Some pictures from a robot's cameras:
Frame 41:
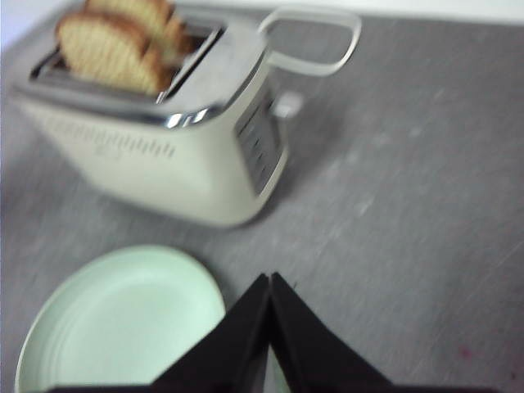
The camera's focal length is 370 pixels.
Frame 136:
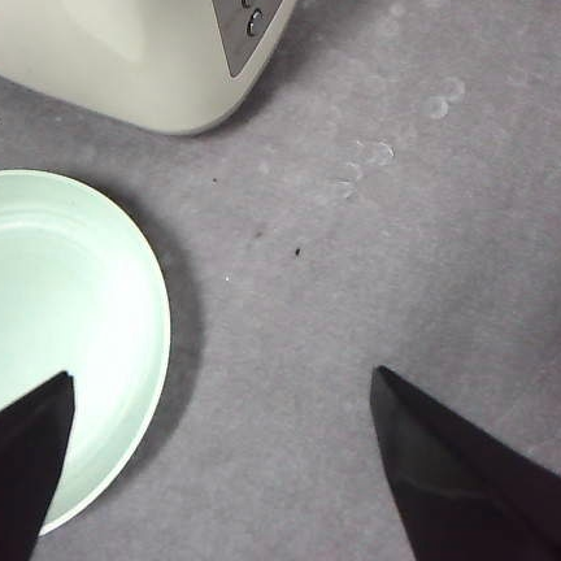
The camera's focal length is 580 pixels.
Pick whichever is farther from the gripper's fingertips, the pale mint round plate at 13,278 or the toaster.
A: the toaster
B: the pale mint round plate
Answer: B: the pale mint round plate
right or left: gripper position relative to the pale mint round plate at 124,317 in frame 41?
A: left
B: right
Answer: B: right
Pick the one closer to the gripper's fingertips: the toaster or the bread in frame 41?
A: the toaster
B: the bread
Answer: A: the toaster
